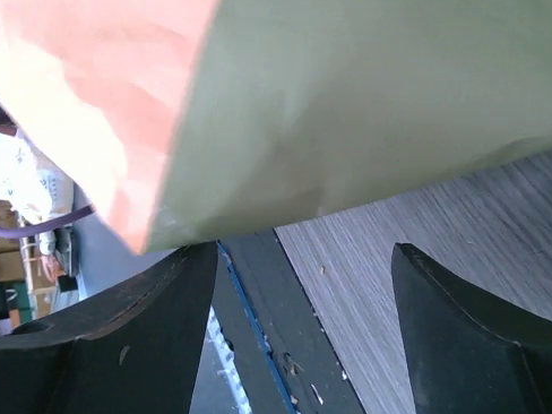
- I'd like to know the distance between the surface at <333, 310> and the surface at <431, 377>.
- 14.2 centimeters.
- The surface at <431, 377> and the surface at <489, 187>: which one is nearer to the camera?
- The surface at <431, 377>.
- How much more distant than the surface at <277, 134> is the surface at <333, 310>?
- 13.8 centimeters.
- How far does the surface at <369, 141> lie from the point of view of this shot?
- 10.4 centimeters.
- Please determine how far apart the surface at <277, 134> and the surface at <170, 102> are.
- 2.6 centimeters.
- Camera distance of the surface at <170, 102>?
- 10.5 centimeters.
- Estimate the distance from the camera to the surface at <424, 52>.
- 9.7 centimeters.
